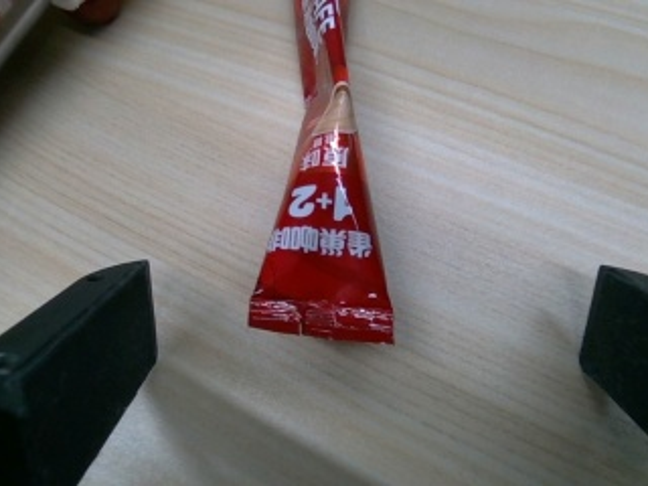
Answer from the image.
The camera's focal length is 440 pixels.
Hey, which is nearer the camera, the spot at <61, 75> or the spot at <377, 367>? The spot at <377, 367> is nearer the lens.
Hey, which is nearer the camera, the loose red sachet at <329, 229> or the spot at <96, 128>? The loose red sachet at <329, 229> is nearer the lens.
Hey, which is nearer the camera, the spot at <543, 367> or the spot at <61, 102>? The spot at <543, 367> is nearer the lens.
